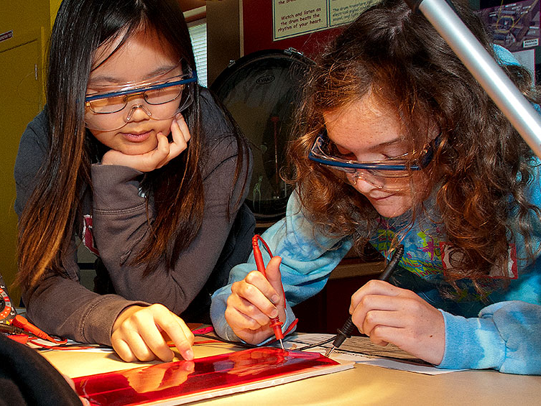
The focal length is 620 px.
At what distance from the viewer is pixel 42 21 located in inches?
125

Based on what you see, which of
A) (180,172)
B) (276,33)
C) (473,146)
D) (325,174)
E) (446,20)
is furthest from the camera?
(276,33)

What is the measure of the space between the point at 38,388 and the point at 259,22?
2274mm

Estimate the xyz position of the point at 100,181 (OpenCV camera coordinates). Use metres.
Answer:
(-0.32, -0.04, 1.17)

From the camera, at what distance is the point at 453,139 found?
0.89 metres

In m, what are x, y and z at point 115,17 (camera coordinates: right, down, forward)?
(-0.28, -0.33, 1.10)

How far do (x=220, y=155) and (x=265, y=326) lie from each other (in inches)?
16.2

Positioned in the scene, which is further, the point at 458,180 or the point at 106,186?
the point at 106,186

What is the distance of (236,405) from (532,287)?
2.01 ft

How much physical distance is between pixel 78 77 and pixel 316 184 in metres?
0.46

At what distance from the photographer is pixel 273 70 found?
206 centimetres

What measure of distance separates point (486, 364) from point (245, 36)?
6.56 ft

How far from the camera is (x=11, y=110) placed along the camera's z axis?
3.43 meters

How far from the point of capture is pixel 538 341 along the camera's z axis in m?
0.76

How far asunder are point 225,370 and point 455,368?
0.29m

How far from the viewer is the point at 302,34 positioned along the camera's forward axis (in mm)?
2349

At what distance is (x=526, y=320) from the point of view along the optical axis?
793 mm

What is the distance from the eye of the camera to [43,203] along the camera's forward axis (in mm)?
1128

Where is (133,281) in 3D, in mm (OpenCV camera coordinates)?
(-262, 149, 1176)

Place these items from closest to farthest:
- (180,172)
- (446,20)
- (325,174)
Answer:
1. (446,20)
2. (325,174)
3. (180,172)

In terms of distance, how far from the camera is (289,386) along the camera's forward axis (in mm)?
707

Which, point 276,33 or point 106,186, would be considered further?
point 276,33

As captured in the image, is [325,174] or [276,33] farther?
[276,33]
